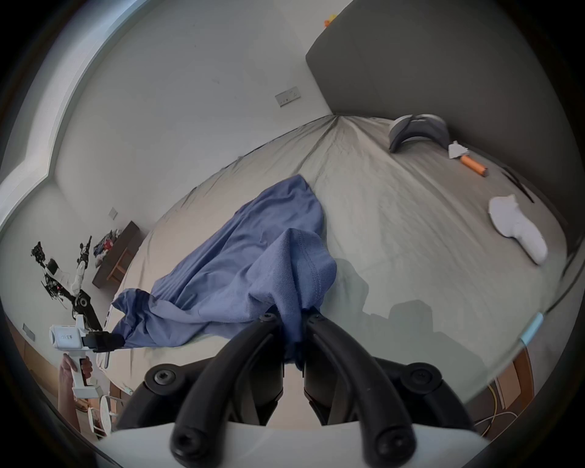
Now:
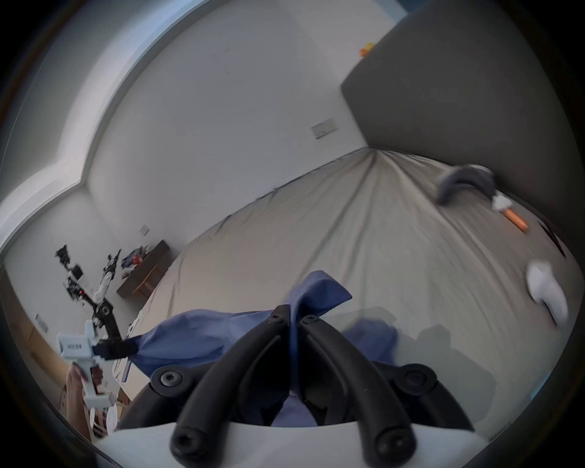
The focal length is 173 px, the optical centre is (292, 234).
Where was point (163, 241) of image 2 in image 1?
[131, 222]
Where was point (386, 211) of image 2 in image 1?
[340, 161]
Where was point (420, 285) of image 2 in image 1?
[369, 217]
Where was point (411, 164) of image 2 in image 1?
[370, 125]
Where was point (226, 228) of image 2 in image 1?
[191, 200]
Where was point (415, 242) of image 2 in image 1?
[365, 182]
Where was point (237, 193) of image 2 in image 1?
[201, 164]
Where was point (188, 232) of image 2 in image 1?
[155, 210]
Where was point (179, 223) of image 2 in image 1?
[145, 202]
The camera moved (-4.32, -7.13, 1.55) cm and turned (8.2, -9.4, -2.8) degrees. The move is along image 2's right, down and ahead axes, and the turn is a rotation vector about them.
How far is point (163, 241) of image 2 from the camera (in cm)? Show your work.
In image 1: (131, 222)
Lens distortion: too large to triangulate
Depth ≈ 166.7 cm
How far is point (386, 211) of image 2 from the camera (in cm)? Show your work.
In image 1: (340, 161)
Lens distortion: too large to triangulate
Depth ≈ 43.1 cm
